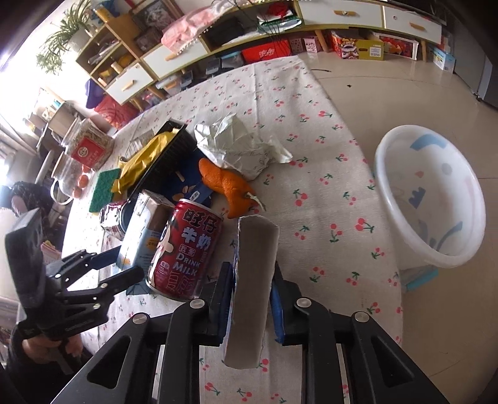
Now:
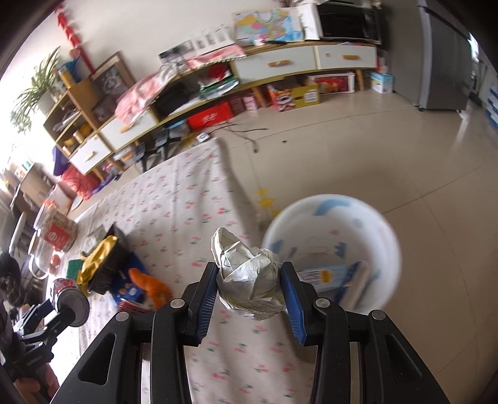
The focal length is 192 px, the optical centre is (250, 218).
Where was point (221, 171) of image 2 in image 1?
[313, 80]
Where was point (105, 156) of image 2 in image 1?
[146, 84]
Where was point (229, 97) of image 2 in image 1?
[289, 36]
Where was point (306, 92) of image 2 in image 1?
[371, 46]
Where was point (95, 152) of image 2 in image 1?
[135, 81]
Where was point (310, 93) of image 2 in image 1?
[375, 48]
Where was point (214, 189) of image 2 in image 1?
[308, 94]
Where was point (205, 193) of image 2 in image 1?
[298, 96]
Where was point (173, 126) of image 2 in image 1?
[226, 56]
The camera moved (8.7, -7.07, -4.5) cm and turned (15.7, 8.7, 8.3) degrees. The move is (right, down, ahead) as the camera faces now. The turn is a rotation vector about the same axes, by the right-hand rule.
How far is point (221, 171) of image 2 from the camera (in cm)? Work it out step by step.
Match in image 1: (313, 80)
Lens distortion: too large to triangulate
Depth: about 35.1 cm
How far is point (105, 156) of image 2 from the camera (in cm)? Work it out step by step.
Match in image 1: (146, 84)
Lens distortion: too large to triangulate
Depth: about 100.6 cm
